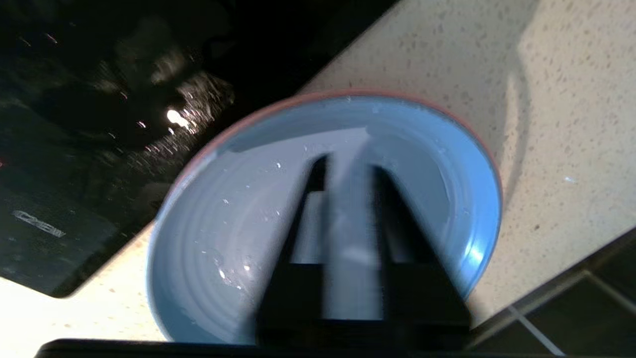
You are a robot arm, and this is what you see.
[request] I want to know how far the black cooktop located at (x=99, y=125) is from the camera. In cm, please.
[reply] approx. 14.6 cm
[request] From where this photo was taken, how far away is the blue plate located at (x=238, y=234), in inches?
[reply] approx. 6.9 in
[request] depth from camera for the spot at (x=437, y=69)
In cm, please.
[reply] approx. 16.6 cm
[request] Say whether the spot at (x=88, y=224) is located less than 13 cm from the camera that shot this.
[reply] no
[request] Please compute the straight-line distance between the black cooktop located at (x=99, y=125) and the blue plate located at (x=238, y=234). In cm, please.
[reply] approx. 8.4 cm
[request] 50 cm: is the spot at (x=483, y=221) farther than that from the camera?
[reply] no
